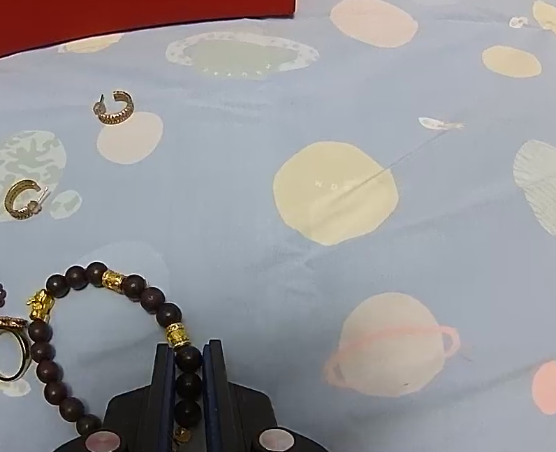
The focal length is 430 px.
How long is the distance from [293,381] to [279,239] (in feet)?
0.157

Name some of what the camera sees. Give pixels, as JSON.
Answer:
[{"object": "dark bracelet", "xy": [119, 334]}, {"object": "gold ring", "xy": [7, 355]}]

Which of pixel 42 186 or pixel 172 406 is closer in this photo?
pixel 172 406

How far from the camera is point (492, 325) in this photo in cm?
13.2

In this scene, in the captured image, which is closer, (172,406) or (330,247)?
(172,406)

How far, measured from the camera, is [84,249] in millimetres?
146

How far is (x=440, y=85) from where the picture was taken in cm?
18.8

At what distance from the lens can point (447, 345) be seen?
0.422ft

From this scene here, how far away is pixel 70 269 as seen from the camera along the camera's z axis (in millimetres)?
139

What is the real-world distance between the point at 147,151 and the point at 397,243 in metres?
0.103

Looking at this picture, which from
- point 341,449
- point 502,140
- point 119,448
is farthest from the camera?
point 502,140

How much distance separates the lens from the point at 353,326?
5.20 inches

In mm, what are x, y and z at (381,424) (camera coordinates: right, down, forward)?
(33, 57, 117)

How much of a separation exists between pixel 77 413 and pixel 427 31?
0.239 metres

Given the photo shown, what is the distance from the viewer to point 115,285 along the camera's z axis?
0.448 ft

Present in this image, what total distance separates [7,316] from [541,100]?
260 millimetres

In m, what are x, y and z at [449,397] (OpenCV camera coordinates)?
(0.056, 0.051, 0.121)

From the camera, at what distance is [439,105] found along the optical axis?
0.593ft
